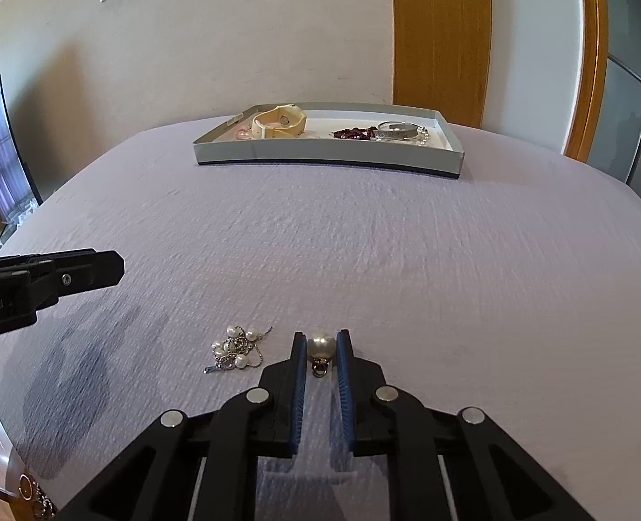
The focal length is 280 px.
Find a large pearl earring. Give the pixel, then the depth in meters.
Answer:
(320, 346), 0.121 meters

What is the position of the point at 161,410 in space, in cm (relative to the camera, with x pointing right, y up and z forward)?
(-7.6, -7.1, 10.5)

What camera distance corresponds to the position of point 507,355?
0.117 m

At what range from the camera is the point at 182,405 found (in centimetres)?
10.8

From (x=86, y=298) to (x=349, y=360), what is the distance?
0.199 meters

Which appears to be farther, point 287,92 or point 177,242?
point 287,92

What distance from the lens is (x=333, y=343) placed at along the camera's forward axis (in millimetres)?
123

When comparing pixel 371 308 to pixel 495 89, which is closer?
pixel 371 308

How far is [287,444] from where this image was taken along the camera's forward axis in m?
0.061

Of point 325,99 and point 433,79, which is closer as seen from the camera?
point 433,79

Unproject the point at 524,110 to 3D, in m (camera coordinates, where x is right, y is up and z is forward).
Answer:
(0.368, 0.277, 0.358)

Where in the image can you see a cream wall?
(230, 42)

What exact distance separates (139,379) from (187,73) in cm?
61.0

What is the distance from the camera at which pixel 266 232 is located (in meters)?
0.199

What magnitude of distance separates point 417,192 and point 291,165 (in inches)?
5.20

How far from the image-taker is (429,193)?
22.9 centimetres

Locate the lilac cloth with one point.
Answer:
(414, 271)

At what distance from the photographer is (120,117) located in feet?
1.815

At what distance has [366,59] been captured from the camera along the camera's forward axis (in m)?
0.392

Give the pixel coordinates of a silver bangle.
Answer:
(398,131)

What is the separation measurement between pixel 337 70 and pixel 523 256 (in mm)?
433

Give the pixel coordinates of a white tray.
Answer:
[323,149]

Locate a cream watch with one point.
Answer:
(278, 121)
